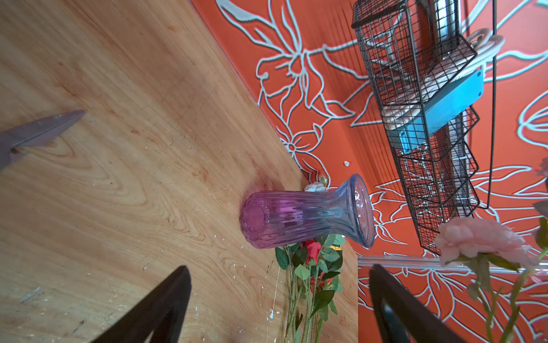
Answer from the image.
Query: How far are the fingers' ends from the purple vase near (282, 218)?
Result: 0.228 metres
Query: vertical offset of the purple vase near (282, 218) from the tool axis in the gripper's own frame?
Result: 0.130 metres down
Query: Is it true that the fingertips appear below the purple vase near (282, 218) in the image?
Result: yes
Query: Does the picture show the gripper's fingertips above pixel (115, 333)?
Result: yes
